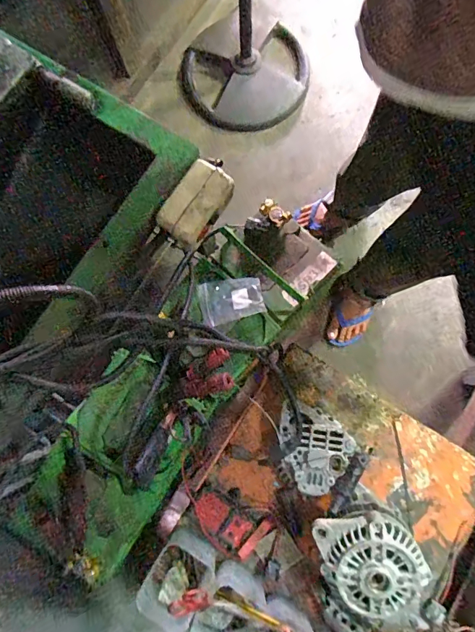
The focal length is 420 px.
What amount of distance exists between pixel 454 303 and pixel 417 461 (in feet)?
2.130

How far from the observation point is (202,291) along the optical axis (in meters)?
0.649

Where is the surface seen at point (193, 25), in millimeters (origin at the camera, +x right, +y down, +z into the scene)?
(-157, -1036, 1453)

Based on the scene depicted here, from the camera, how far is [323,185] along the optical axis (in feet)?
4.469

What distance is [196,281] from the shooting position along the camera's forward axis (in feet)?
2.118

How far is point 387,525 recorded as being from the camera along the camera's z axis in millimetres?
606

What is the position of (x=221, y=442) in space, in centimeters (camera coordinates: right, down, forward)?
(-2.8, 21.8, 73.5)

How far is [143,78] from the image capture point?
1.437m

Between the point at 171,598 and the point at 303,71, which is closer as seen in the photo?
the point at 171,598

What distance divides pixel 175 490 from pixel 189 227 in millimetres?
433

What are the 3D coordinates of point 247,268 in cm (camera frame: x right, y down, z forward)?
(1.6, -7.5, 65.2)

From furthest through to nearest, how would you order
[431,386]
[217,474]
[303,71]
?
1. [303,71]
2. [431,386]
3. [217,474]

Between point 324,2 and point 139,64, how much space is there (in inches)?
27.98

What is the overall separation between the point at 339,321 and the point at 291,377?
561 mm

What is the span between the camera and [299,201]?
1.364m

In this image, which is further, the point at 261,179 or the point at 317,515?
the point at 261,179

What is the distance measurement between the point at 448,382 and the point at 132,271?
3.294 feet

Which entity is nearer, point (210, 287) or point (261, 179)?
point (210, 287)

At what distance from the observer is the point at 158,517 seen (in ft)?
2.222

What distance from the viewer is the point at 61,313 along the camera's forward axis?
60.1 cm

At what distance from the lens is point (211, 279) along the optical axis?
0.649 m

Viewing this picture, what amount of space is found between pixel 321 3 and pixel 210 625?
183.0 cm

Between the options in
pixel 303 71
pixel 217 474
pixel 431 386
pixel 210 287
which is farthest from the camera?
pixel 303 71
